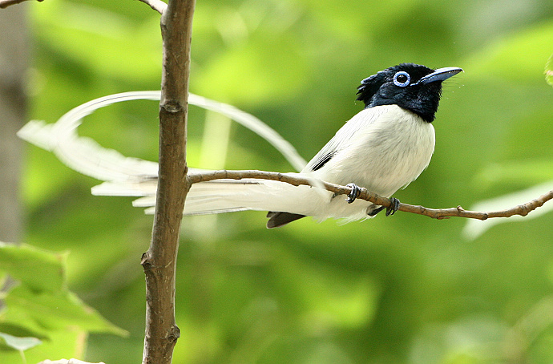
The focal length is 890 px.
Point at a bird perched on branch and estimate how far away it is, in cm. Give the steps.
Pixel: (342, 159)
Edge pixels: (22, 137), (432, 140)
Apparent size = √((432 − 22)² + (140 − 137)²) = 410 px
Physical size ≈ 18.5 cm
Distance = focal length × physical size / apparent size = 890 × 18.5 / 410 = 40.2 cm
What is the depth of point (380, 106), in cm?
39.9
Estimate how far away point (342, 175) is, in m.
0.43
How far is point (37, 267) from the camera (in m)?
0.44
